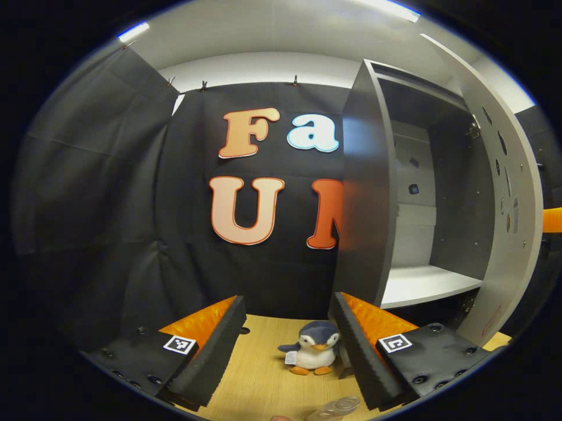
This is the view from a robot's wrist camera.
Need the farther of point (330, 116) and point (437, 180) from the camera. Point (330, 116)
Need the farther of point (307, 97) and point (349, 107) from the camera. Point (307, 97)
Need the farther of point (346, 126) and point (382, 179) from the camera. Point (346, 126)
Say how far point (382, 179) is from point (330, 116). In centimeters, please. Roughly 68.9cm
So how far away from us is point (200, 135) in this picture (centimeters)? Roughly 81.3cm
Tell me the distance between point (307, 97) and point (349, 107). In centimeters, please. Roughly 43.6cm
